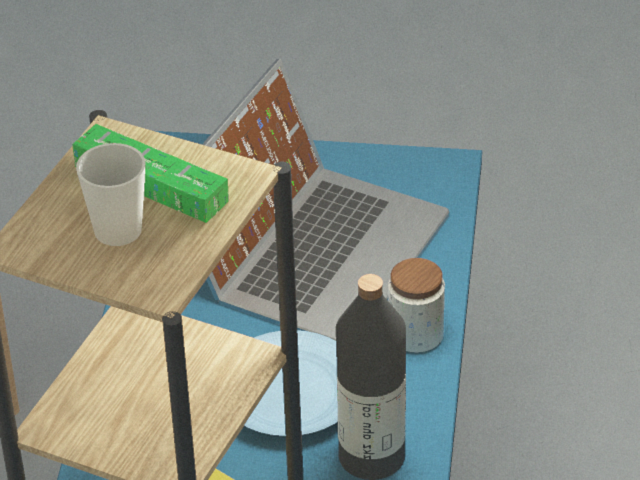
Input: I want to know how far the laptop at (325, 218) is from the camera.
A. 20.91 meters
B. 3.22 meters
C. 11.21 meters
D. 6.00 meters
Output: B
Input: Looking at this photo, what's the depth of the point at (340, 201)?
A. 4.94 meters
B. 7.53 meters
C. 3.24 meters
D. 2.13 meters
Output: C
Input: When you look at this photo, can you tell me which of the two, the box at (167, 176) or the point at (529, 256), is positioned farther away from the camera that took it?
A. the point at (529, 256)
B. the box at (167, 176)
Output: A
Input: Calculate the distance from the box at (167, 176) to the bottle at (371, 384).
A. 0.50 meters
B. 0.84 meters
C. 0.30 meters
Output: A
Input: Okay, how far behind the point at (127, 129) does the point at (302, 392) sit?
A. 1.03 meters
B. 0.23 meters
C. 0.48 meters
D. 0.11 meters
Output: C
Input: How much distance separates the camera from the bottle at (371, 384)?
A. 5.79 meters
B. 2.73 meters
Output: B
